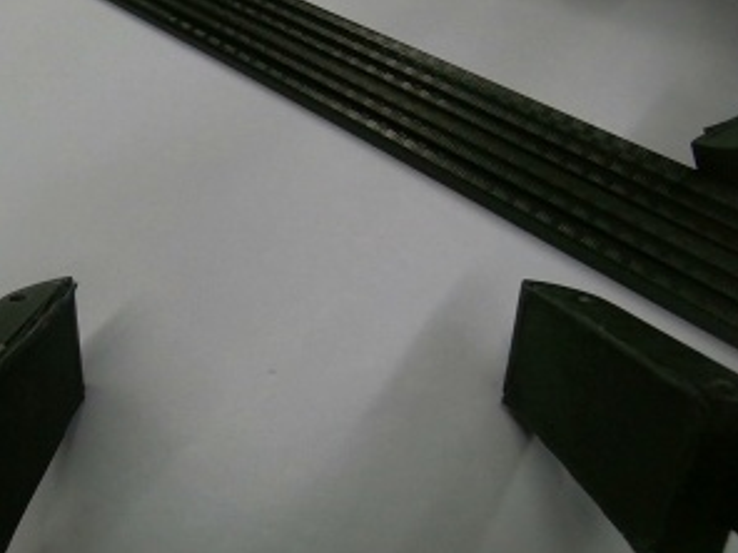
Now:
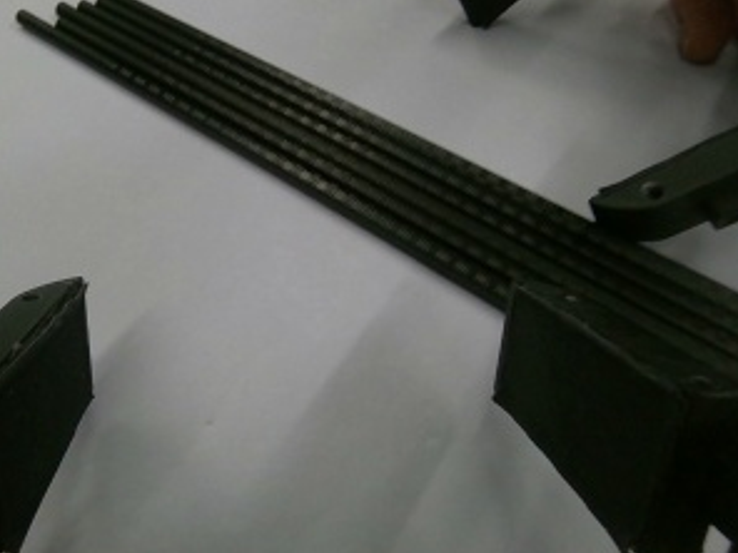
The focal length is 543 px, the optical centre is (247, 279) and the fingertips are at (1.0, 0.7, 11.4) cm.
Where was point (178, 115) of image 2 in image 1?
[239, 67]
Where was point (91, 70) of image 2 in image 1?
[150, 26]
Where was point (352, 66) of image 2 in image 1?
[420, 14]
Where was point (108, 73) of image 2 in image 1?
[168, 27]
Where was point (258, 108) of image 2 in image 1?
[321, 58]
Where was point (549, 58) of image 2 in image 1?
[639, 2]
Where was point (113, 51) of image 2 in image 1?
[173, 5]
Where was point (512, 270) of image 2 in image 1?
[600, 221]
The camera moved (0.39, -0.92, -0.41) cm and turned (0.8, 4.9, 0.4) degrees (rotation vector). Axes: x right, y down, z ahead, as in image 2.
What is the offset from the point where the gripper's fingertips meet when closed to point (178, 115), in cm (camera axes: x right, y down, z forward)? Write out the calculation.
Same point in image 1: (239, 67)
Lens distortion: small
Corrected for the turn = (239, 67) rotated by (-0.8, -4.9, -0.4) degrees = (191, 75)
Disparity in y = 75 - 115 = -40 px
Pixels from centre = 75 - 279 = -204 px
Depth = (focal length * move down - pixels from centre * move ahead) / disparity = (543 * (-0.92) - (-204) * (-0.41)) / (-40) = (-499.56 - 83.64) / (-40) = -583.2 / (-40) = 14.6 cm
Right of the camera = (x - centre x) * depth / focal length = (178 - 247) * 14.6 / 543 = -1.9 cm
Down from the camera = (y - centre y) * depth / focal length = (115 - 279) * 14.6 / 543 = -4.4 cm
Offset = (right, down, depth) - fingertips = (-1.9, -4.4, 14.6) - (1.0, 0.7, 11.4) = (-2.9, -5.1, 3.2) cm
Between the fingers? no
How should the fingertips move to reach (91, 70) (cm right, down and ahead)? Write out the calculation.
Same point in image 1: (150, 26)
Lens distortion: small
Corrected for the turn = (150, 26) rotated by (-0.8, -4.9, -0.4) degrees = (100, 31)
Disparity in y = 31 - 70 = -39 px
Pixels from centre = 31 - 279 = -248 px
Depth = (focal length * move down - pixels from centre * move ahead) / disparity = (543 * (-0.92) - (-248) * (-0.41)) / (-39) = (-499.56 - 101.68) / (-39) = -601.24 / (-39) = 15.4 cm
Right of the camera = (x - centre x) * depth / focal length = (91 - 247) * 15.4 / 543 = -4.4 cm
Down from the camera = (y - centre y) * depth / focal length = (70 - 279) * 15.4 / 543 = -5.9 cm
Offset = (right, down, depth) - fingertips = (-4.4, -5.9, 15.4) - (1.0, 0.7, 11.4) = (-5.4, -6.6, 4.0) cm
Between the fingers? no
